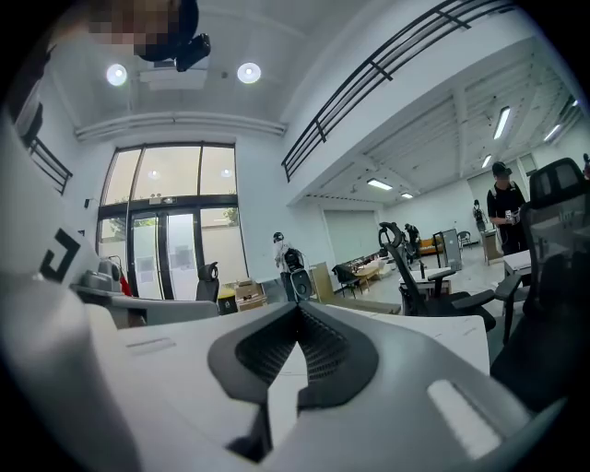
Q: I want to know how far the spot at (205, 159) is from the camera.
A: 3.03 metres
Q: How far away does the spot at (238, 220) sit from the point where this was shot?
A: 3.19 metres
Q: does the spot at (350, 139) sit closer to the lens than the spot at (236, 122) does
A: yes
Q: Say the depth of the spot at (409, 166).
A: 2.68 metres
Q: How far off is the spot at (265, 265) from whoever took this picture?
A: 3.02 metres
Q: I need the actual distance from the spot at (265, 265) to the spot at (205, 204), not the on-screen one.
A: 2.00 metres
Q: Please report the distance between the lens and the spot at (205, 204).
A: 2.85 metres
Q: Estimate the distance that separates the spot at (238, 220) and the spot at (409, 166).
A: 4.45 metres
